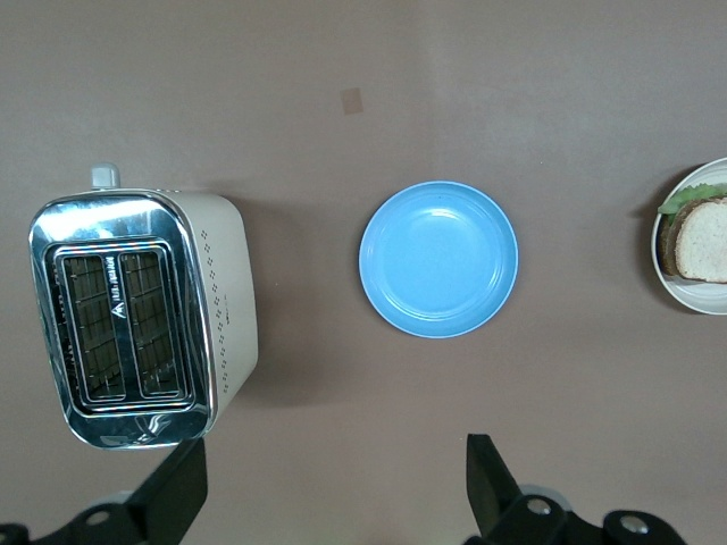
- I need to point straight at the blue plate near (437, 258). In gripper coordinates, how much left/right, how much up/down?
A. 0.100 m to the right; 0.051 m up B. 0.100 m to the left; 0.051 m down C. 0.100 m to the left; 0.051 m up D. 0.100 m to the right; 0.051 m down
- A
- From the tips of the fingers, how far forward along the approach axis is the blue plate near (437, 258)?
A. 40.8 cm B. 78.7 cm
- A
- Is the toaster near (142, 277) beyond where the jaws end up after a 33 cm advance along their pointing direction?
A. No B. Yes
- A
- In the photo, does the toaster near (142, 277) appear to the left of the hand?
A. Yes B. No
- A
